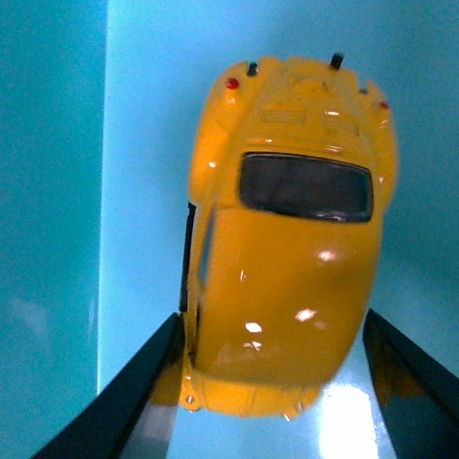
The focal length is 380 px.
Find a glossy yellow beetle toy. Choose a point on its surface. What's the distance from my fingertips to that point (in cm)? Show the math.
Where the fingertips would meet: at (266, 315), depth ≈ 10.2 cm
Glossy yellow beetle toy: at (286, 240), depth ≈ 7.7 cm
Ahead = object depth - fingertip depth = 7.7 - 10.2 = -2.5 cm
Right of the fingertips ≈ 0.2 cm
Down from the fingertips ≈ -2.0 cm
Total distance = sqrt(ahead^2 + right^2 + down^2) = sqrt((-2.5)^2 + 0.2^2 + (-2.0)^2) = 3.2 cm
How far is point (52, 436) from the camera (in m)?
0.153
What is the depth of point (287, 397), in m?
0.092
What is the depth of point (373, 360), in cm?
8.8
